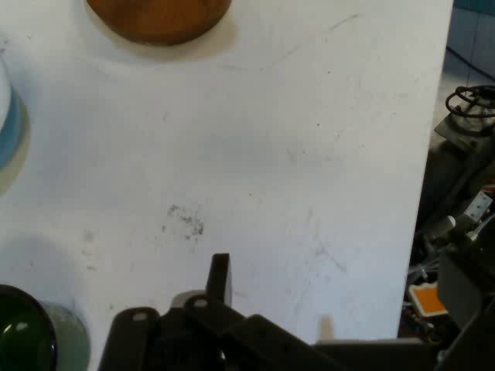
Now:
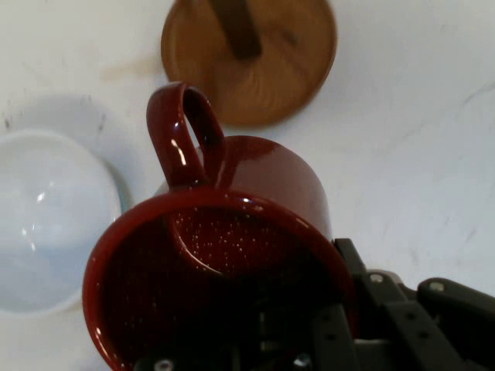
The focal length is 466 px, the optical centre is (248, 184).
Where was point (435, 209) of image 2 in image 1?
[310, 113]
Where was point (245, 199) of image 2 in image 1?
out of view
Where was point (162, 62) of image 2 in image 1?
out of view
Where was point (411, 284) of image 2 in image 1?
[290, 176]
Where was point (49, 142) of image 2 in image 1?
out of view
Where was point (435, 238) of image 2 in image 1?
[311, 137]
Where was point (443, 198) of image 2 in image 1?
[317, 104]
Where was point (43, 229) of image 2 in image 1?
out of view
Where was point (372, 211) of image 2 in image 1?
[256, 116]
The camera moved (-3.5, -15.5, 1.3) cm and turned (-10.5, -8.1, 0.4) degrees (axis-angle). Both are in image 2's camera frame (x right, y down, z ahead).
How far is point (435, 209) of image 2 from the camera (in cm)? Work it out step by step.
Same point in image 1: (310, 113)
Lens distortion: small
Corrected for the turn = (310, 113) rotated by (10.5, 8.1, -0.4) degrees = (383, 18)
Shift in y = 18 − 209 = -191 px
Pixels from centre = 18 − 184 = -166 px
Depth = (focal length × move down − pixels from centre × move ahead) ÷ shift = (466 × (-15.5) − (-166) × 1.3) ÷ (-191) = (-7223 − (-215.8)) ÷ (-191) = -7007.2 ÷ (-191) = 36.7 cm
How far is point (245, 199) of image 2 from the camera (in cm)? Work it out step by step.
Same point in image 1: out of view, so can't triangulate
Estimated depth ≈ 12.7 cm
